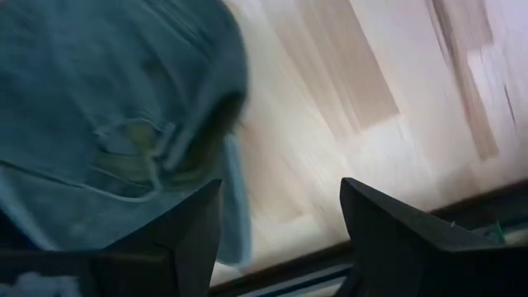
> Work out where to send the fingers, relative to themselves, to reach the hat @ (x=108, y=108). I need it in m.
Left by 0.116 metres, up by 0.017 metres and forward by 0.084 metres
